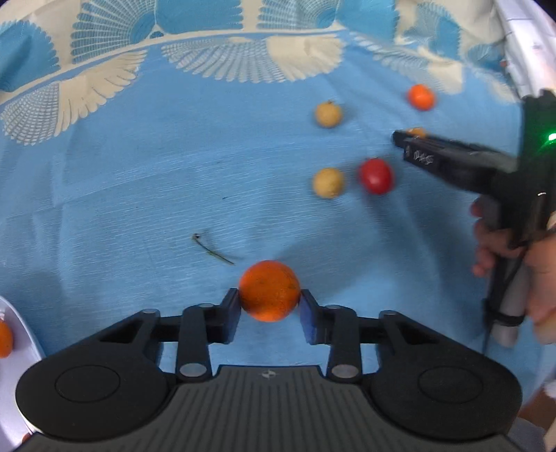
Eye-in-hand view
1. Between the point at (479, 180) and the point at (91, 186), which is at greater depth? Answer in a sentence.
Between the point at (479, 180) and the point at (91, 186), the one lying at greater depth is the point at (91, 186).
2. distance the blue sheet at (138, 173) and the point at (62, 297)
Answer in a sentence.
The straight-line distance between the blue sheet at (138, 173) and the point at (62, 297) is 12.1 cm.
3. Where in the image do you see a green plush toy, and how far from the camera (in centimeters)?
This image doesn't seem to have a green plush toy in it.
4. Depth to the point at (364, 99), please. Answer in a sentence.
Relative to the camera, the point at (364, 99) sits at a depth of 25.7 cm.
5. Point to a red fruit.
(375, 175)
